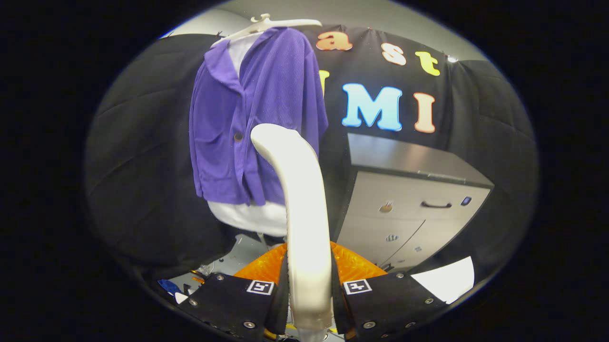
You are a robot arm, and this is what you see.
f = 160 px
**Question:** What's the depth of the cream-white garment steamer located at (299, 199) in this frame (meters)? Answer in a sentence.
**Answer:** The camera is 0.120 m from the cream-white garment steamer located at (299, 199).

**Question:** Does the gap between the lens and the purple button-up shirt located at (252, 118) exceed 0.51 m? (Y/N)
**Answer:** N

**Question:** Please tell me whether the grey cabinet located at (409, 209) or point (196, 163) is farther from the camera. Tell me briefly.
**Answer:** Point (196, 163).

